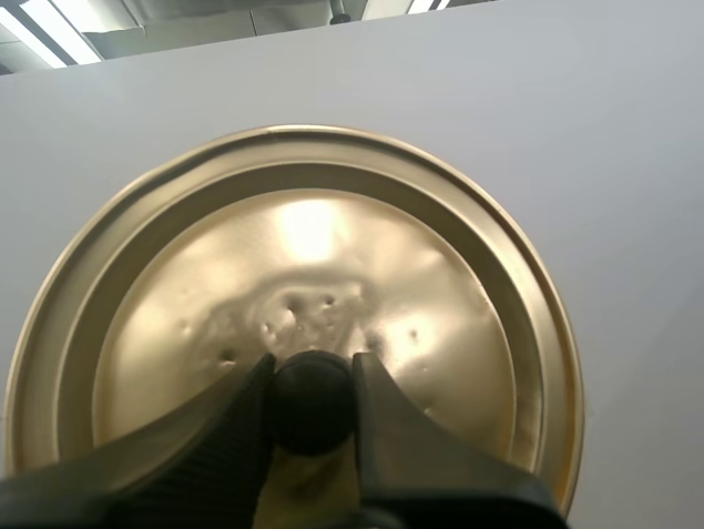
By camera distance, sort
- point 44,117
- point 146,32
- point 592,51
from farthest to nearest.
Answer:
point 146,32, point 592,51, point 44,117

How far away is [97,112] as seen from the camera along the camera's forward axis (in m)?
0.314

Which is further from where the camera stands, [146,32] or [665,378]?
[146,32]

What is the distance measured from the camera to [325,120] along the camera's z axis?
0.339 m

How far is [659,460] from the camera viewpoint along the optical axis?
18.81 inches

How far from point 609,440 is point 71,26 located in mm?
2681

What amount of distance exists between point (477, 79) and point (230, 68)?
20.2cm

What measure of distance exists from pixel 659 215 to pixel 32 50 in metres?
2.718

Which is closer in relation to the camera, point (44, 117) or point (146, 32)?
point (44, 117)

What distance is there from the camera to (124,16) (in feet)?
7.515

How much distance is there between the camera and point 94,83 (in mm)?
314

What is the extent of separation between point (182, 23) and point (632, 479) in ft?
9.440

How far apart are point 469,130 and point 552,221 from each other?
15.7cm

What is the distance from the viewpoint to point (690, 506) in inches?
19.13

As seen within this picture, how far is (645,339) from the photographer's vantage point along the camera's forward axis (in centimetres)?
47.0

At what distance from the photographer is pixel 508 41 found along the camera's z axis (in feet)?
1.204

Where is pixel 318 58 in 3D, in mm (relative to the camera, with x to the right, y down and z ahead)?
(-26, -161, 336)

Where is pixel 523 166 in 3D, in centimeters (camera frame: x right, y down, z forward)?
(17.1, -9.7, 42.4)

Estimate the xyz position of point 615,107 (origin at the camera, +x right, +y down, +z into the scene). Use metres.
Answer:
(0.275, -0.164, 0.439)

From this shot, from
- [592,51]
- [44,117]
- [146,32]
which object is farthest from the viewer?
[146,32]

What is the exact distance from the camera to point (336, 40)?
339 mm

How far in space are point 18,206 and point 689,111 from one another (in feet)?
2.123

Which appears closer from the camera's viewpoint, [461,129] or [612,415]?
[461,129]
